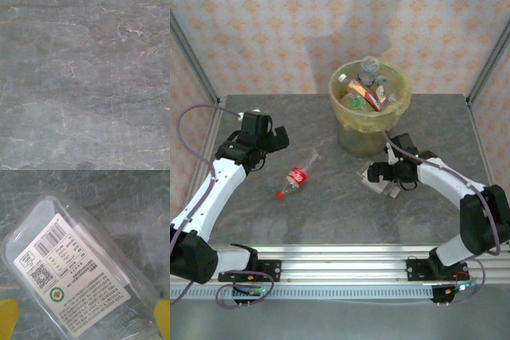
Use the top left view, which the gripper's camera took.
Of the surface at (69, 46) and the surface at (41, 157), the shallower in depth is the surface at (41, 157).
Along the camera's viewing axis, the surface at (84, 112) is 32.0 centimeters out.
Measured from the camera, the surface at (94, 13) is 36.7 centimeters away.
